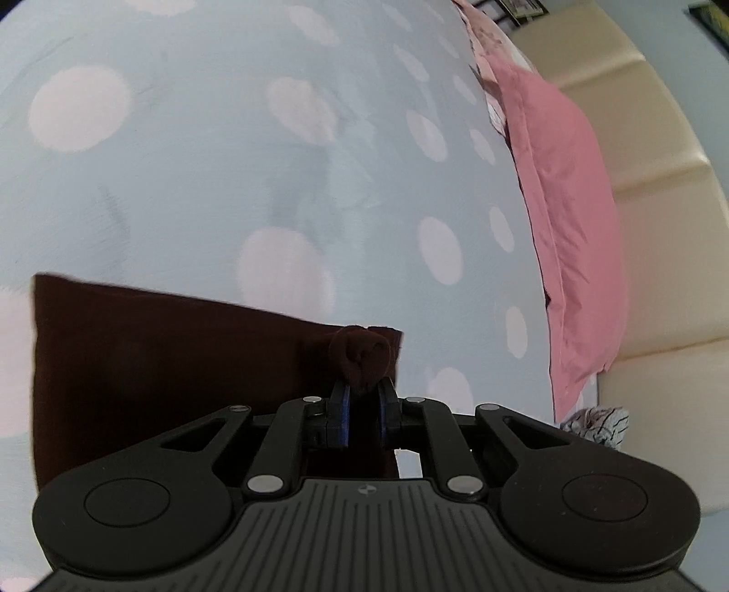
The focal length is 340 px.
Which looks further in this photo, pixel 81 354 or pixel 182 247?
pixel 182 247

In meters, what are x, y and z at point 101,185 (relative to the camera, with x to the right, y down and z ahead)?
(-0.138, -0.062, 0.129)

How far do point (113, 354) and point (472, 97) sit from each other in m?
0.650

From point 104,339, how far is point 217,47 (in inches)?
9.01

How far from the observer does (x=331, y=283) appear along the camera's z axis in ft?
0.735

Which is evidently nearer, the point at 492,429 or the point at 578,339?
the point at 492,429

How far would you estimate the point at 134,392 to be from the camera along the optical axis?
0.110 metres

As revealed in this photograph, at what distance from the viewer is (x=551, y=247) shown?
53.5 centimetres

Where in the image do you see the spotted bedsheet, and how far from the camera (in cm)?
(228,160), 18.6 cm

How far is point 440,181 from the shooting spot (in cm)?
35.3

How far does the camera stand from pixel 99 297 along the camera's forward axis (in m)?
0.108

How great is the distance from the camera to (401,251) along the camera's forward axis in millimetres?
280

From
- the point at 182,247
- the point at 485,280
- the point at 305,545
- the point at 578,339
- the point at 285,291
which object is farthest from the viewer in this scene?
the point at 578,339

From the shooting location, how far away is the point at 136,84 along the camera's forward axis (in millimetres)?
144

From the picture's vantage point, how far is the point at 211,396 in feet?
0.447

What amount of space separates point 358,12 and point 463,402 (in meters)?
0.501

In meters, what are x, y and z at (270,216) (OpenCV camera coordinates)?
(-0.059, -0.054, 0.201)

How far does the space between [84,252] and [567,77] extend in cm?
134.7
